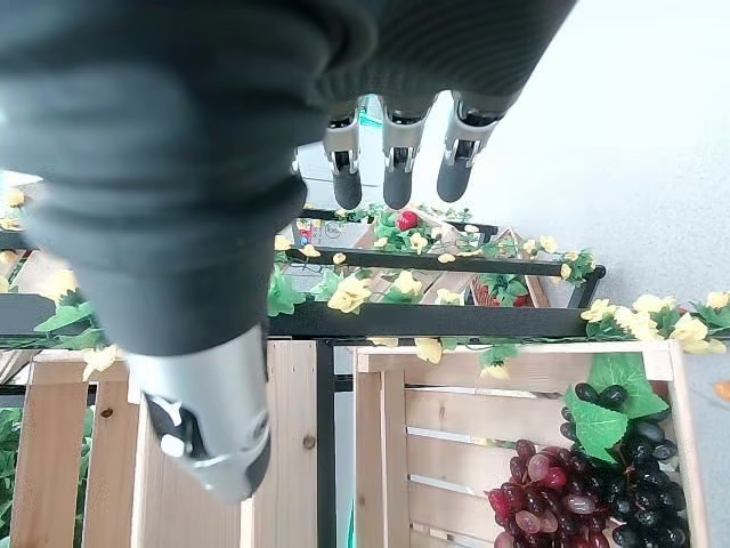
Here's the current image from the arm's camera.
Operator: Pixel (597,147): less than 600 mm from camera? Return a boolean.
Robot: false
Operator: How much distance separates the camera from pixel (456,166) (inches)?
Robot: 7.0 in
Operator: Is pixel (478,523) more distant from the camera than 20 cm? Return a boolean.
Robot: true
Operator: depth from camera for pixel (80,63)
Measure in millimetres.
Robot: 39 mm
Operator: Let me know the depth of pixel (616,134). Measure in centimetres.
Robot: 98.2 cm
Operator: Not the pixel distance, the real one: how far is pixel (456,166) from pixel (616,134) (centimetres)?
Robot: 111.5 cm
